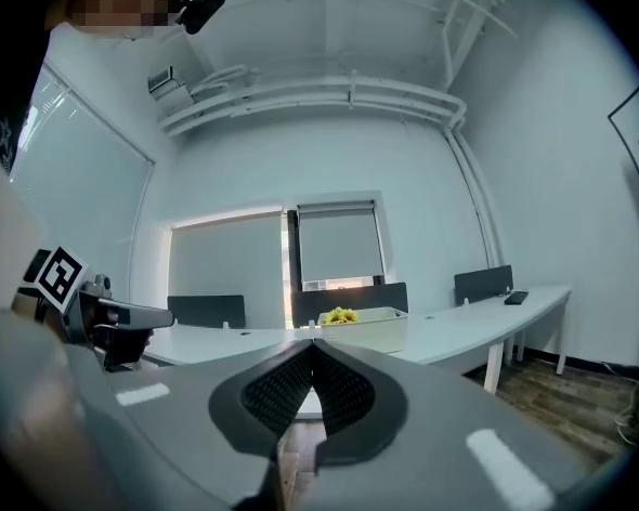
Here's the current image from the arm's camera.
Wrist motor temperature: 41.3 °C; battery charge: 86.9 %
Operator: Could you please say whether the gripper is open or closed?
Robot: The gripper looks closed, with its finger tips meeting or nearly meeting.
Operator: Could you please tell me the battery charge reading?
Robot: The battery charge is 86.9 %.
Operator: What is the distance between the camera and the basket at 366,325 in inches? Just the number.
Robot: 22.1
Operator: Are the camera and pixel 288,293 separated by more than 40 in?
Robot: yes
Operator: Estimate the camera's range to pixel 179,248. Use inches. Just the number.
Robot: 53.1
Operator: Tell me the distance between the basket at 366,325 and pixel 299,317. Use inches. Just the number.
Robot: 22.8
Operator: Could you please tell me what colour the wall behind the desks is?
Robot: White
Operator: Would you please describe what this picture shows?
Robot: A wide-angle view from a gripper shows a white-walled office with white desks, dark dividers, windows with lowered blinds, and a light-coloured container with something yellow in it.
